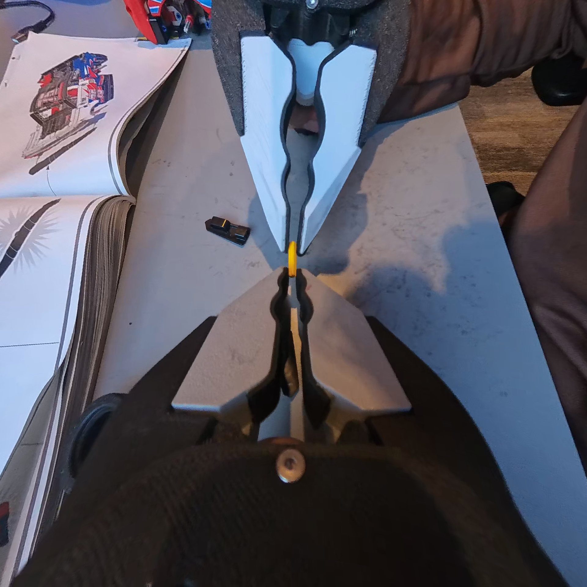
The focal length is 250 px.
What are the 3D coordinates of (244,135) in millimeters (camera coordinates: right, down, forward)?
(-26, -82, 128)

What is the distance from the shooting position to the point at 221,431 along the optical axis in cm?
5.9

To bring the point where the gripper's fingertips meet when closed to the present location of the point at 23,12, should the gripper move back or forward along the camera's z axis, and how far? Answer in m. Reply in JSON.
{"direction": "forward", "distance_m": 0.188}

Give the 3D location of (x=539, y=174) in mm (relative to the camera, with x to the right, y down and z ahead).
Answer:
(197, -96, 197)

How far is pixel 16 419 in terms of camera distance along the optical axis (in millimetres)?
131

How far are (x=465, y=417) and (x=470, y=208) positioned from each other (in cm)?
18.8

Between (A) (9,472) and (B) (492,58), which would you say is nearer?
(A) (9,472)

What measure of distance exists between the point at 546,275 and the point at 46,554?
24.3cm

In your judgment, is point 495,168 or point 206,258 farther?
point 495,168

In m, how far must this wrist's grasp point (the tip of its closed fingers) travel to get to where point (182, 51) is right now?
0.32

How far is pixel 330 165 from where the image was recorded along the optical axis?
13.0 centimetres

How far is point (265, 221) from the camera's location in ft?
0.65

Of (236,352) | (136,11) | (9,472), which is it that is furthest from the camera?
(136,11)

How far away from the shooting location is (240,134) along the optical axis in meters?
0.13

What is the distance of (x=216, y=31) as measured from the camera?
4.52 inches

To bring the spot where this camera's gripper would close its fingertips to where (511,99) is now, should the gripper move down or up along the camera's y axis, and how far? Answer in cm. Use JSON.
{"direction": "up", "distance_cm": 95.2}

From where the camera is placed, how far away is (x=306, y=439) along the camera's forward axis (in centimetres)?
14.0

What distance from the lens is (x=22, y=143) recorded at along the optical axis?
0.23 m

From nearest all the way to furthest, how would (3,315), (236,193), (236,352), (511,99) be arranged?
(236,352), (3,315), (236,193), (511,99)

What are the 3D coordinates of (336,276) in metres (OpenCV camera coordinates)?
(0.031, -0.012, 0.177)

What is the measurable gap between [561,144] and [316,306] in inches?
9.86

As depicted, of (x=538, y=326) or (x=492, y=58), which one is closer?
(x=538, y=326)

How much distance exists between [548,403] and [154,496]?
19.8 centimetres

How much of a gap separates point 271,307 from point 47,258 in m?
0.16

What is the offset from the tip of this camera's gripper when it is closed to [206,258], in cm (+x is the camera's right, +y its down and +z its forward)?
(-6.5, -1.2, 3.4)

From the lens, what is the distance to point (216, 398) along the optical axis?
6.6 cm

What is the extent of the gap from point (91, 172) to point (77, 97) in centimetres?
15.1
